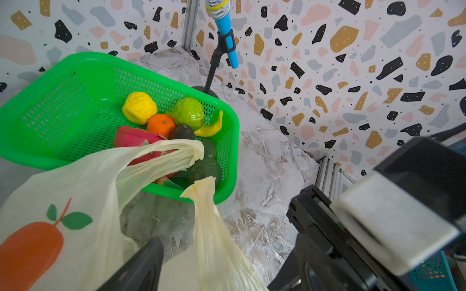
Query: To bring the green basket at <60, 120> to the dark green fruit at <206, 168>, should the robot move it toward the left or the right side of the image?
Result: right
Query: In the photo, is the yellow fruit at <139, 107> further right or further left than the green basket at <60, 120>?
Result: right
Query: If the robot picked up the yellow fruit at <139, 107> and carried it over to the dark green fruit at <206, 168>, would it move up or down in the image?
Result: down
Query: Take the green basket at <60, 120> as the reference point: in the frame, is the dark green fruit at <206, 168> up or down from it?
Result: down
